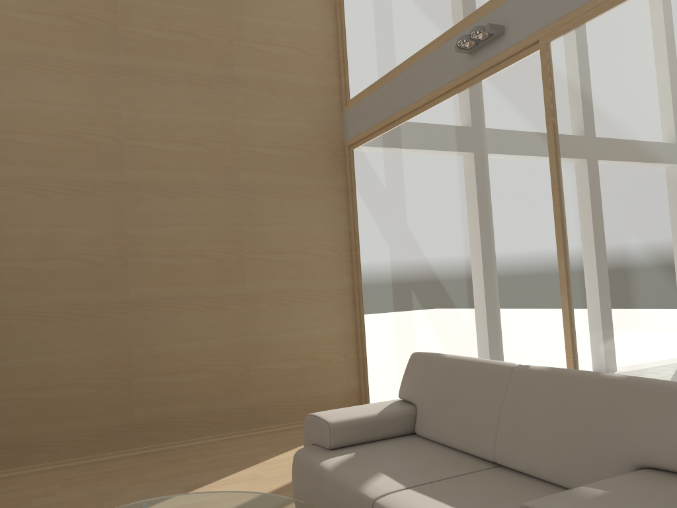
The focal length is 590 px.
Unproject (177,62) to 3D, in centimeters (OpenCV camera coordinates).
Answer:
(-143, -170, 521)

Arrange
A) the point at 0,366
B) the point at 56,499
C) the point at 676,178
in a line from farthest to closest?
the point at 0,366
the point at 56,499
the point at 676,178

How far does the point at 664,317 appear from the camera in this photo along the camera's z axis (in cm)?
283

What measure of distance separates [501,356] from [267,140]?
2.95 metres

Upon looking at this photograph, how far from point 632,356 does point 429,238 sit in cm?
193

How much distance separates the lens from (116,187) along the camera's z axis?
4.90 meters

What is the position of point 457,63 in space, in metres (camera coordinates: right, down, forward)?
(0.86, -1.37, 4.21)

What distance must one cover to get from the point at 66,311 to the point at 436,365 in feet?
10.1

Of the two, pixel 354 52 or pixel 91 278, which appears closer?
pixel 91 278

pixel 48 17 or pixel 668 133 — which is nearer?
pixel 668 133

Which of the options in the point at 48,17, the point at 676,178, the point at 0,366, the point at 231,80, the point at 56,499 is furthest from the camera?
the point at 231,80

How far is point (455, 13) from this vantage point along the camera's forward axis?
4.26 meters

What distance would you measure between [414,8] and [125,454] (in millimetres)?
4290

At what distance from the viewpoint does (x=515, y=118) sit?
12.3 ft

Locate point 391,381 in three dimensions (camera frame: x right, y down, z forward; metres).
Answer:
(0.47, 1.14, 5.24)

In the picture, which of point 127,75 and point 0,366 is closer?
point 0,366

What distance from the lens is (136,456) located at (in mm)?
4727

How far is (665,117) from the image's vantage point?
2.80 metres

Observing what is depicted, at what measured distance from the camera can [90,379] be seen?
469 cm

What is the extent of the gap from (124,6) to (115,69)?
574mm

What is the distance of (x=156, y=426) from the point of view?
4876 mm

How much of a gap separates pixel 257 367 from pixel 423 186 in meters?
2.19

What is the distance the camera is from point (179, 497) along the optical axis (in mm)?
2557
